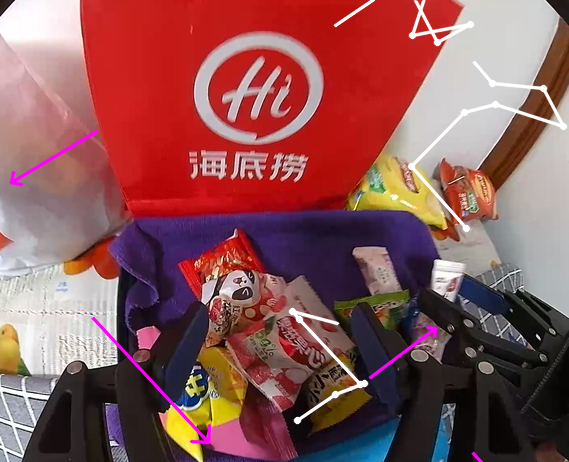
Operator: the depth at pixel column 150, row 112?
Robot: I'd say 0.135m.
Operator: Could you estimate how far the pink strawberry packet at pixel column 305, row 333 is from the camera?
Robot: The camera is 0.155m from the pink strawberry packet at pixel column 305, row 333.
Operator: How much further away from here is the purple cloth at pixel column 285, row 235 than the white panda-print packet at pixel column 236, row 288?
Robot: Approximately 0.090m.
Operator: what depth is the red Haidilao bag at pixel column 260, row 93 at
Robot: It's about 0.143m away.
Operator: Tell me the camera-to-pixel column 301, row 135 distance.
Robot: The camera is 0.178m from pixel column 301, row 135.
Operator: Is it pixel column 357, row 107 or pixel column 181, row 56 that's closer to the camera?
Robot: Pixel column 181, row 56, I think.
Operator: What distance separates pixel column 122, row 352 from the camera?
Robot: I'd say 0.139m.
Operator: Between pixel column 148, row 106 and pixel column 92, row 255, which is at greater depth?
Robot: Probably pixel column 92, row 255.
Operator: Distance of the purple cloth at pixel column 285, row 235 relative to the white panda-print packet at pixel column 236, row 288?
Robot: Just about 0.102m.
